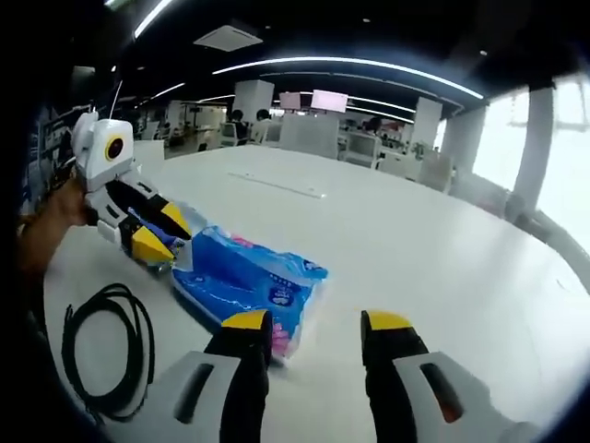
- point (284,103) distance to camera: 3279mm
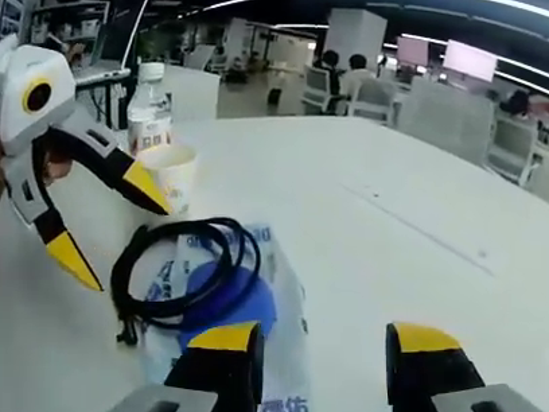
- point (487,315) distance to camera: 230mm
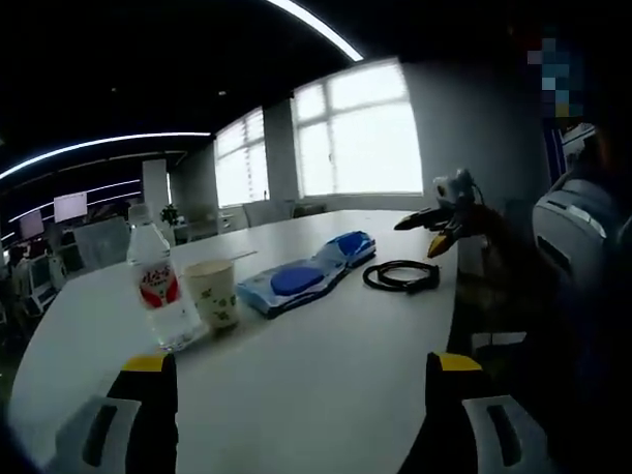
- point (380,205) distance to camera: 2519mm
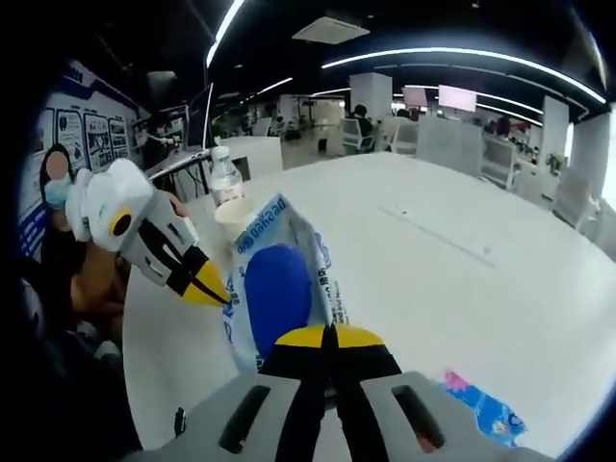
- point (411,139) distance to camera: 2413mm
